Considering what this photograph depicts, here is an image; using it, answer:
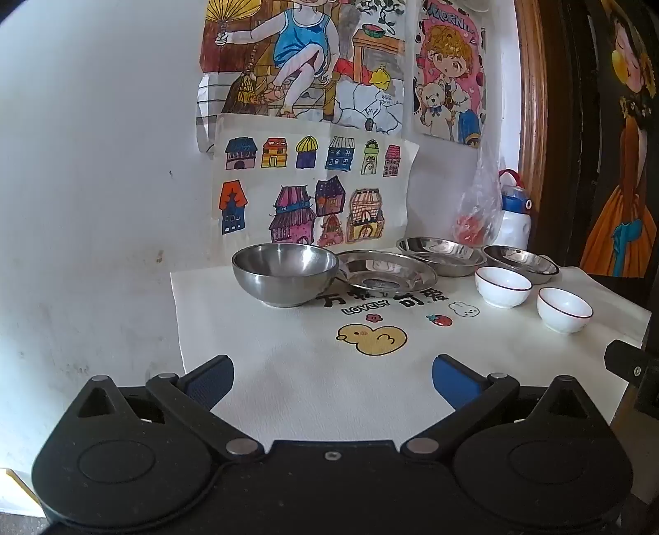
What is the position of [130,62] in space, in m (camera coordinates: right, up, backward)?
(-0.277, 0.304, -0.269)

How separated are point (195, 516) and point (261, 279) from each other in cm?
28.1

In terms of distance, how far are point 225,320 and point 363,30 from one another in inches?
20.71

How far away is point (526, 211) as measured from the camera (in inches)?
22.94

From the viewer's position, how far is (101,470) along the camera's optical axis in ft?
0.132

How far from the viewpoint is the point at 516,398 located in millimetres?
80

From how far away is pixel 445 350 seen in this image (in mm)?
286

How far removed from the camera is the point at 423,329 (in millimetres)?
324

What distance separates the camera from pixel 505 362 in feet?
0.870

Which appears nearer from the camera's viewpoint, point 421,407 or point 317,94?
point 421,407

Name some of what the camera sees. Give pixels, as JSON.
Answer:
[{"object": "deep brushed-steel bowl", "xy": [284, 274]}]

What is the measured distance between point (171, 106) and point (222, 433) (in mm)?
434

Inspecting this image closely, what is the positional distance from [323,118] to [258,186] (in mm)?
154

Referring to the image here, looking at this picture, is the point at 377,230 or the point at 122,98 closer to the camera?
the point at 122,98

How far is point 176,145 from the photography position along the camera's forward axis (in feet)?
1.173

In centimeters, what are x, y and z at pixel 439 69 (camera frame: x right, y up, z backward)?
(22.7, 45.7, -51.0)

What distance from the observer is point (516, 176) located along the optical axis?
0.619 metres

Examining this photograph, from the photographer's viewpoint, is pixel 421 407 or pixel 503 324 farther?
pixel 503 324
